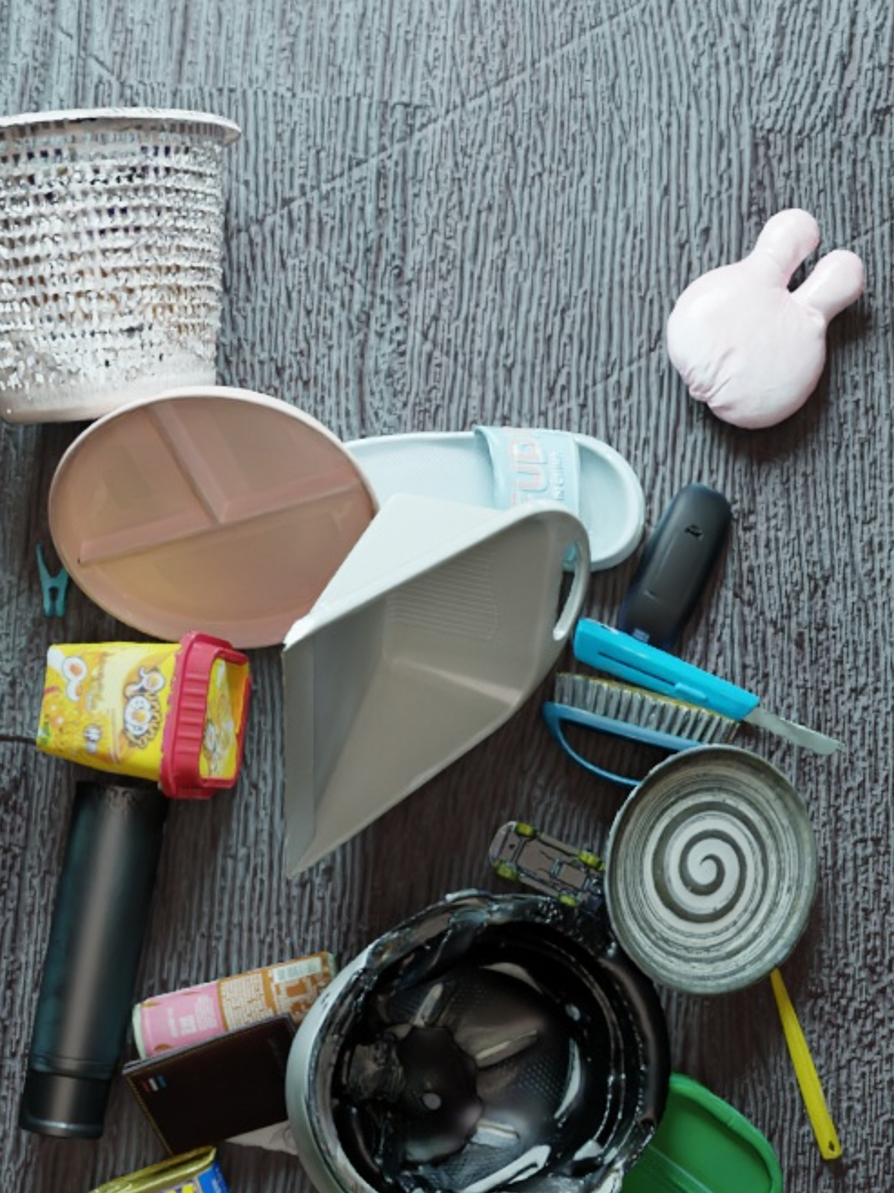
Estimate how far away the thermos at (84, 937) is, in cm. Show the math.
Edge pixels: (127, 779), (61, 1138)
True span across the view ≈ 25.9 cm
Span in pixels = √((127 − 61)² + (1138 − 779)²) = 365 px
Focal length ≈ 1660 px
Depth = focal length × true span / span in pixels = 1660 × 25.9 / 365 = 117.8 cm
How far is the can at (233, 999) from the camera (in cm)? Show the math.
Edge pixels: (132, 1030), (331, 979)
True span across the view ≈ 14.6 cm
Span in pixels = √((331 − 132)² + (1030 − 979)²) = 205 px
Depth = focal length × true span / span in pixels = 1660 × 14.6 / 205 = 118.2 cm
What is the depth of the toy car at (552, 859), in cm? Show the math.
Edge pixels: (490, 844), (603, 890)
True span across the view ≈ 8.8 cm
Span in pixels = √((603 − 490)² + (890 − 844)²) = 122 px
Depth = focal length × true span / span in pixels = 1660 × 8.8 / 122 = 119.7 cm
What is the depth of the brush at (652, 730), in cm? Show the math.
Edge pixels: (555, 677), (732, 735)
True span across the view ≈ 13.5 cm
Span in pixels = √((732 − 555)² + (735 − 677)²) = 186 px
Depth = focal length × true span / span in pixels = 1660 × 13.5 / 186 = 120.5 cm
